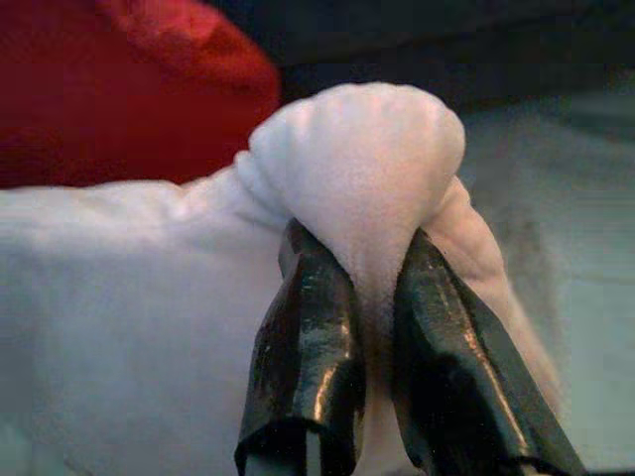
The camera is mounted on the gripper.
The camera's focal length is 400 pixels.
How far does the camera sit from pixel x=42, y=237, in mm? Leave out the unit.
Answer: 153
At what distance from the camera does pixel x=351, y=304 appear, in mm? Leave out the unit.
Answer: 64
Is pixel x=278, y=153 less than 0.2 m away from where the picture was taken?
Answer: yep
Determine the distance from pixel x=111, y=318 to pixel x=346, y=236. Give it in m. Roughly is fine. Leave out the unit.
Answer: 0.11
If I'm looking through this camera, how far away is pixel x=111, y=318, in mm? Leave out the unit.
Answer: 144
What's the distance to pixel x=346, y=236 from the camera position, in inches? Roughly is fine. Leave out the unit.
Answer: 3
